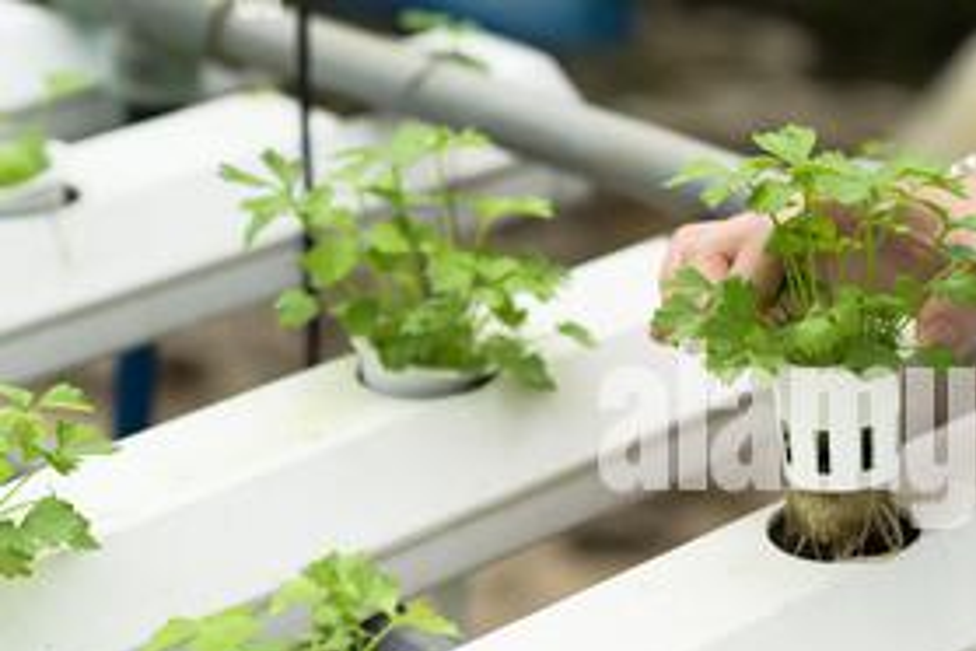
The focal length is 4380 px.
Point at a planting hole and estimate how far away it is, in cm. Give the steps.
Position in the image: (851, 544)
Endpoints: (771, 540), (921, 533)
Size in pixels = √((921 − 771)² + (540 − 533)²) = 150 px
Physical size ≈ 5.5 cm
Distance from the camera = focal length × physical size ÷ size in pixels = 4380 × 5.5 ÷ 150 = 160.6 cm
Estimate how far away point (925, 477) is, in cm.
162.9
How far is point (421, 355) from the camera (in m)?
1.69
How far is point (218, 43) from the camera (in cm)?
202.7
